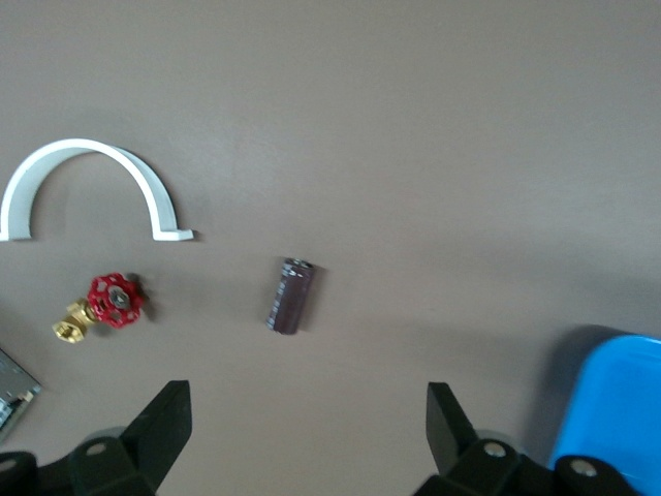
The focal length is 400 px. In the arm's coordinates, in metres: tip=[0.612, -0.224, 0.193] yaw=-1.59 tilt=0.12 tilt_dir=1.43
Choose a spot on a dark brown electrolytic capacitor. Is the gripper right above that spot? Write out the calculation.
Dark brown electrolytic capacitor: pixel (294, 284)
Going straight down, the gripper lands at: (348, 305)
Offset right in the image ≈ -0.042 m
Offset up in the image ≈ 0.023 m
Image right, in the arm's axes = (cos(yaw), sin(yaw)) = (cos(-1.59), sin(-1.59)) = (-0.019, -1.000)
Image up, in the arm's axes = (-sin(yaw), cos(yaw)) = (1.000, -0.019)
Move = offset right · image right + offset up · image up = -0.042 · (-0.019, -1.000) + 0.023 · (1.000, -0.019) = (0.024, 0.042) m
Goal = tip + move = (0.612, -0.224) + (0.024, 0.042) = (0.636, -0.182) m
Length of the move = √(0.024² + 0.042²) = 0.048 m
Lined up (within 0.02 m)? 0.048 ≥ 0.02, so no
